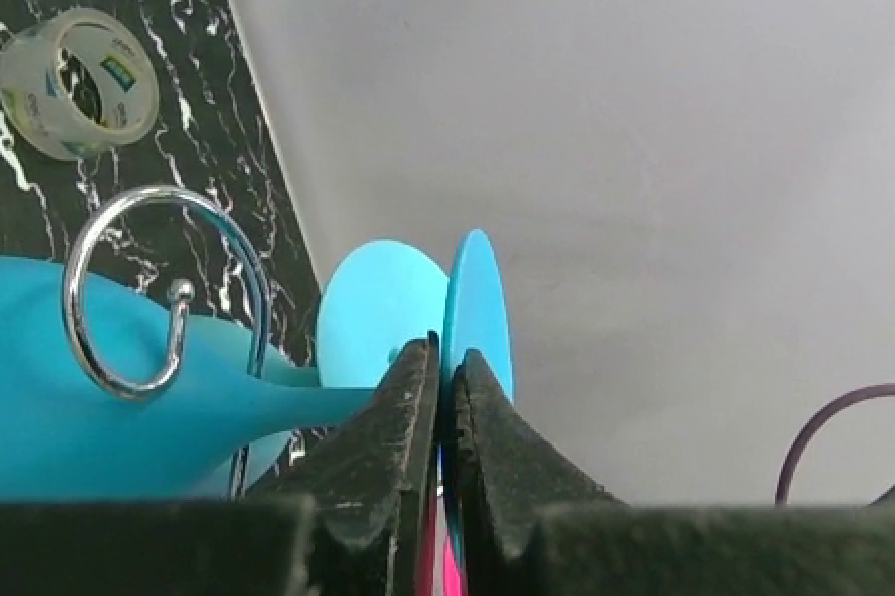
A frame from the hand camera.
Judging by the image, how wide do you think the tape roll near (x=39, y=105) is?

Around 103 millimetres

